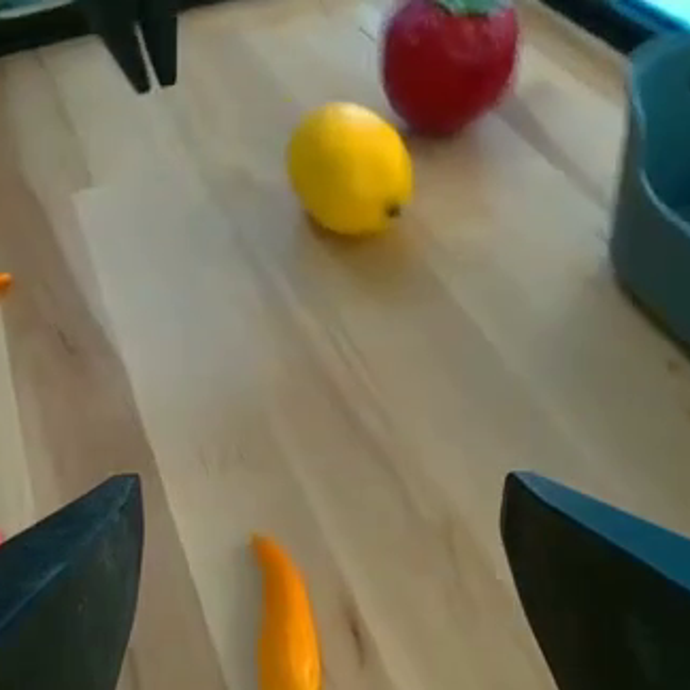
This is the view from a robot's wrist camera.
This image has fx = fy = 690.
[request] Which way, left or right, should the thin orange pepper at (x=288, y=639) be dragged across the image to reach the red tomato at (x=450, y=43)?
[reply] Right.
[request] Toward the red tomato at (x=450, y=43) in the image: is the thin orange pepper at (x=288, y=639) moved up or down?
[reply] Up.
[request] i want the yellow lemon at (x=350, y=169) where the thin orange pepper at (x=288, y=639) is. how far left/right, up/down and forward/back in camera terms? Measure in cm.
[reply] Left 2.8 cm, down 16.0 cm, back 9.0 cm.
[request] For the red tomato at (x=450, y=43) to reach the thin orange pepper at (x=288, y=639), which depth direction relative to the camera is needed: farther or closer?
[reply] Closer.
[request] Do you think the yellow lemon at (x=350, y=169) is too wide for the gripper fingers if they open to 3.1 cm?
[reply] Yes.
